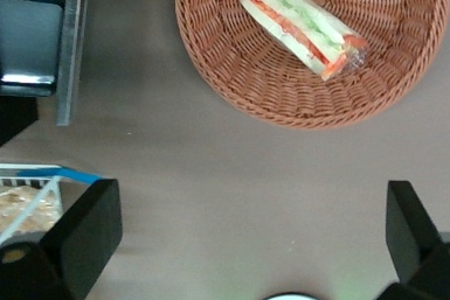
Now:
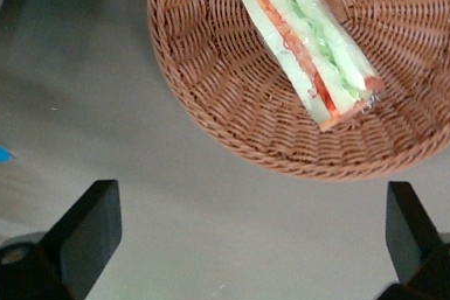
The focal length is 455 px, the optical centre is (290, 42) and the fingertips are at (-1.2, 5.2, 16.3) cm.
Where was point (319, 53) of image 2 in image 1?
[308, 28]
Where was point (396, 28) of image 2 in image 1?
out of view
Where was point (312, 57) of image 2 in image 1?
[304, 32]
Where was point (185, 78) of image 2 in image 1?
[221, 78]
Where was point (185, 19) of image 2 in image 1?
[209, 35]
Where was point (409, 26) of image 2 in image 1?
out of view
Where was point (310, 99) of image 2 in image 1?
[310, 60]
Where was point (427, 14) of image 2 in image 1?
out of view
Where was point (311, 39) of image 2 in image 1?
[300, 20]
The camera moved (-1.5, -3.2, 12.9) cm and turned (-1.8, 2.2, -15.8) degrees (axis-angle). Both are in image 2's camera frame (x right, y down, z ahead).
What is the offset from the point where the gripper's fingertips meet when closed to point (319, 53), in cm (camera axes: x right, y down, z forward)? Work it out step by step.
Match in image 1: (308, 28)
Lens distortion: small
Corrected for the turn = (308, 28) rotated by (1.8, -2.2, 15.8) degrees = (296, 17)
Disparity in y = 17 - 53 = -36 px
Pixels from centre = 17 - 42 = -25 px
Depth = (focal length · move down - pixels from centre · move ahead) / disparity = (455 · (-3.2) - (-25) · 12.9) / (-36) = (-1456 - (-322.5)) / (-36) = -1133.5 / (-36) = 31.5 cm
Right of the camera = (x - centre x) · depth / focal length = (319 - 290) · 31.5 / 455 = 2.0 cm
Down from the camera = (y - centre y) · depth / focal length = (53 - 42) · 31.5 / 455 = 0.8 cm
From the fingertips = (right, down, depth) - fingertips = (2.0, 0.8, 31.5) - (-1.2, 5.2, 16.3) = (3.2, -4.4, 15.2) cm
Would the fingertips close on that exact spot? no
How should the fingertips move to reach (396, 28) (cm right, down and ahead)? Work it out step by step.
Match in image 1: out of view, so can't triangulate
Depth by eye ≈ 38.9 cm
Right of the camera = (x - centre x) · depth / focal length = (396 - 290) · 38.9 / 455 = 9.1 cm
Down from the camera = (y - centre y) · depth / focal length = (28 - 42) · 38.9 / 455 = -1.2 cm
From the fingertips = (right, down, depth) - fingertips = (9.1, -1.2, 38.9) - (-1.2, 5.2, 16.3) = (10.3, -6.4, 22.6) cm
Would the fingertips close on that exact spot? no
